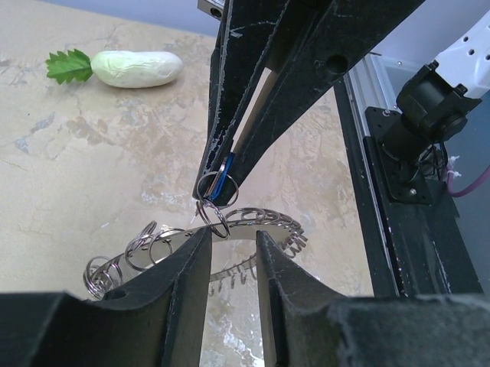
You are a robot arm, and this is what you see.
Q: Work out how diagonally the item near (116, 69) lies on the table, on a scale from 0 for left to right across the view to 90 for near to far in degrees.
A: 14
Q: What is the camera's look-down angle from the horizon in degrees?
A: 55
